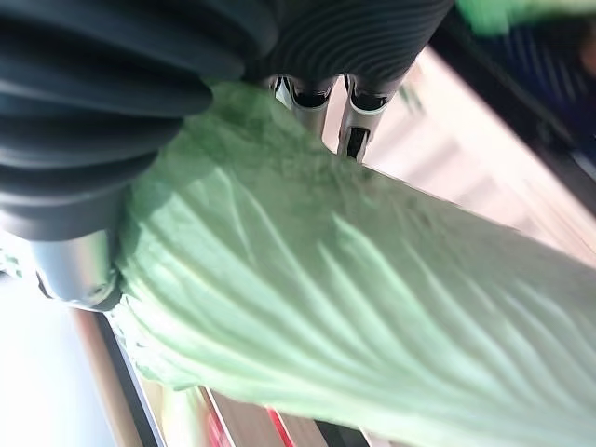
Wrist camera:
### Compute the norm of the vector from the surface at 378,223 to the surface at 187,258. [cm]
Somewhere around 5.1 centimeters.

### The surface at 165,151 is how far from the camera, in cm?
7.2 centimeters, roughly.

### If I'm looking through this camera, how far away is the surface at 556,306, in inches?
It's about 3.7 inches away.

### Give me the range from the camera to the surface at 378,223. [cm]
That's 8.0 centimeters.

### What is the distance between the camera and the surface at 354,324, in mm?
78 millimeters or so.

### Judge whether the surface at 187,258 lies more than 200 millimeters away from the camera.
Nope

